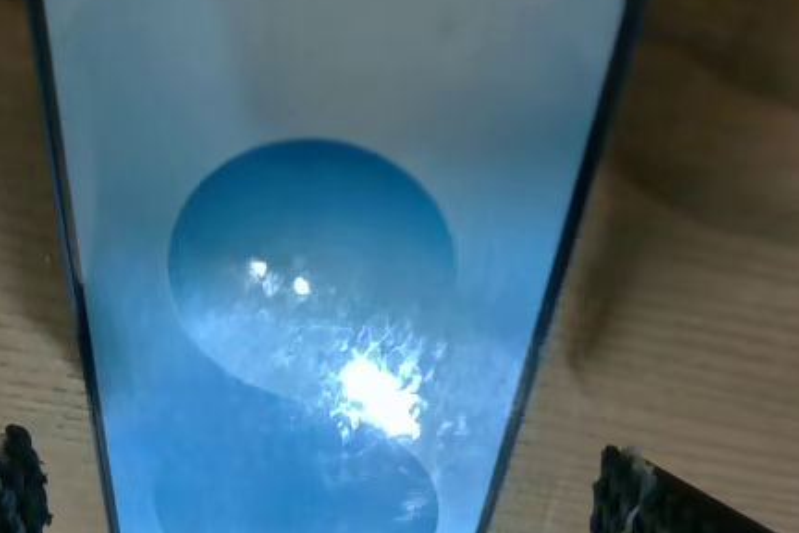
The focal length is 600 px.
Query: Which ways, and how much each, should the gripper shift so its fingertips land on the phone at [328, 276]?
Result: 0.002m right / 0.032m up / 0.011m forward.
